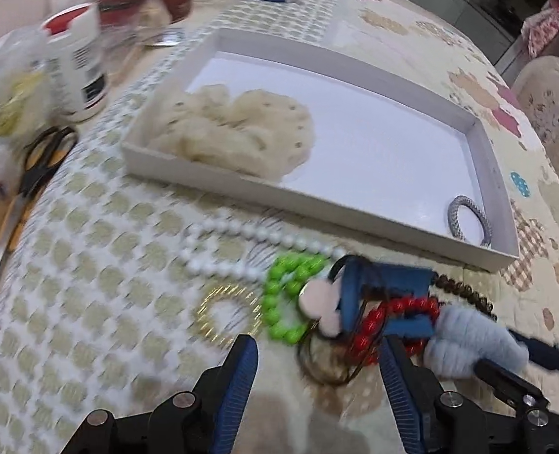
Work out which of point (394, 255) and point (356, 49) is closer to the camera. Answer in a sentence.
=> Of point (394, 255) and point (356, 49), nearest the camera position is point (394, 255).
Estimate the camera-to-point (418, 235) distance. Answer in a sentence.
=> Looking through the camera, point (418, 235) is about 20.5 centimeters away.
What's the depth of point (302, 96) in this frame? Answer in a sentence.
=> In camera coordinates, point (302, 96) has a depth of 29.1 centimeters.
